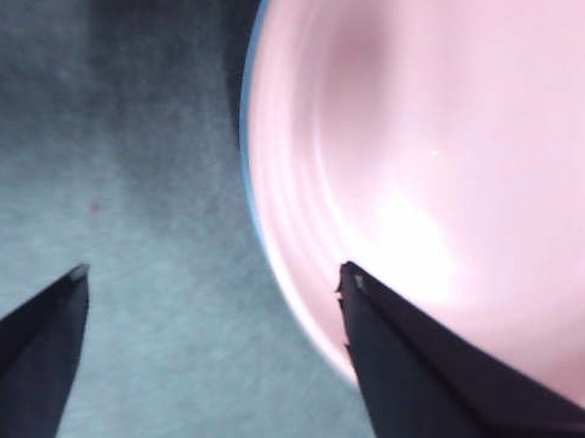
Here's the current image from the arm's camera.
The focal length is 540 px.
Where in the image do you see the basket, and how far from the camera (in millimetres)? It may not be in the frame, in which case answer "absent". absent
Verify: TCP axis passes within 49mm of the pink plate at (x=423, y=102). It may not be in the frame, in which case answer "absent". Nope.
